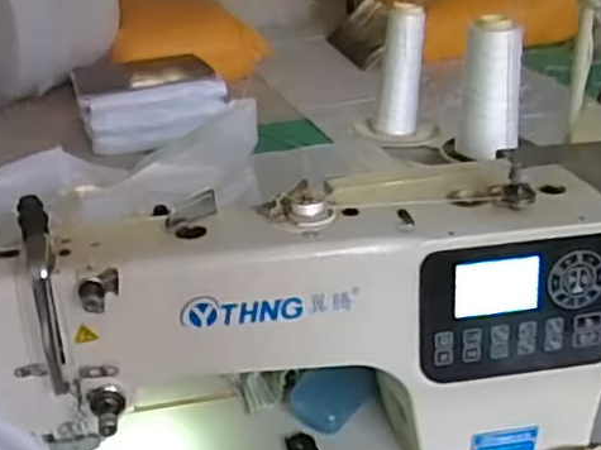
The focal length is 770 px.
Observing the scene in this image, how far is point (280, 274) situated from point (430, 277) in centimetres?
10.5

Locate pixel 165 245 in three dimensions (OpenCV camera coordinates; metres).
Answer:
(-0.091, 0.014, 0.521)

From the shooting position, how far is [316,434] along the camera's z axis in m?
0.672

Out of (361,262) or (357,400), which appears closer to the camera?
(361,262)

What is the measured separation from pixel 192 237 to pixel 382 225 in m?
0.133

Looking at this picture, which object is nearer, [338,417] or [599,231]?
[599,231]

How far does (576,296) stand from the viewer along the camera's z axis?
56.1 centimetres

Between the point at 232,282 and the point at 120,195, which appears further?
the point at 120,195

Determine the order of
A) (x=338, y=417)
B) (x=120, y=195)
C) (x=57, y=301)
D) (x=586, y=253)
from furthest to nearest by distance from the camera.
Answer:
(x=120, y=195) > (x=338, y=417) > (x=586, y=253) > (x=57, y=301)

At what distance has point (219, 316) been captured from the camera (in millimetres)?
526

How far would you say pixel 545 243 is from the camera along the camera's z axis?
540mm

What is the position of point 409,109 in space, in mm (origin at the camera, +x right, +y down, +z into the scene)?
(144, -154, 1028)

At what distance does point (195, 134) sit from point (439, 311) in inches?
69.07

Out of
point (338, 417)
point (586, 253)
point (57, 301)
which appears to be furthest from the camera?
point (338, 417)

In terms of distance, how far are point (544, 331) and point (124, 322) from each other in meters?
0.301

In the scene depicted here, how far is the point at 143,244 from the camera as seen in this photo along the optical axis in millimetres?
521

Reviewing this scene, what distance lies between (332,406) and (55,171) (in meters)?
1.885

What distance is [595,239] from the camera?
0.553 metres

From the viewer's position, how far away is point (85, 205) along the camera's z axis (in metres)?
1.978

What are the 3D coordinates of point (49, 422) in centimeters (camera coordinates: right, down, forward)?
(-17.9, 14.2, 55.2)

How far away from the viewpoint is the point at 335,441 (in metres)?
0.663

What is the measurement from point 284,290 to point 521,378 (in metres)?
0.213

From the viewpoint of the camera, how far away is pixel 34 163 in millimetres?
2353
